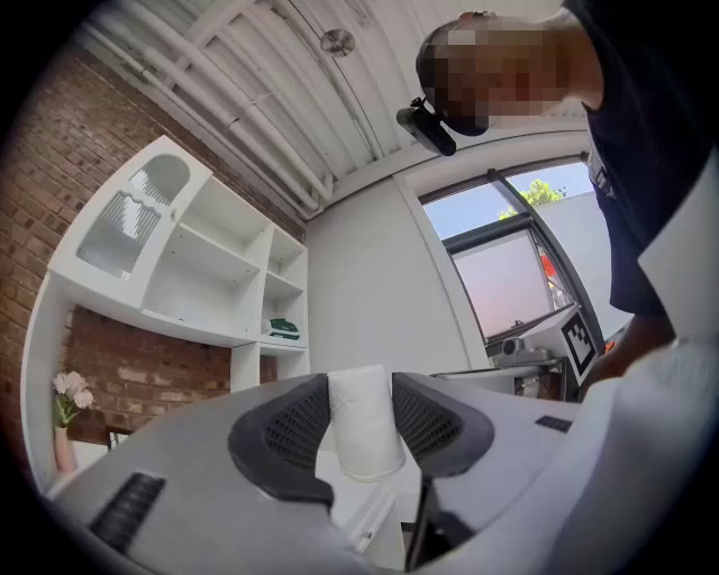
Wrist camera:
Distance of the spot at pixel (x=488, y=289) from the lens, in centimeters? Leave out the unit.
116
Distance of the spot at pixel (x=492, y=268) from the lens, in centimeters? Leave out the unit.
119
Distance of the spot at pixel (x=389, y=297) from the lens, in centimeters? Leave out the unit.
109
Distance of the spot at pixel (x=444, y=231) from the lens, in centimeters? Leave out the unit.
145
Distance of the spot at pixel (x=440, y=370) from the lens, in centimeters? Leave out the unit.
80
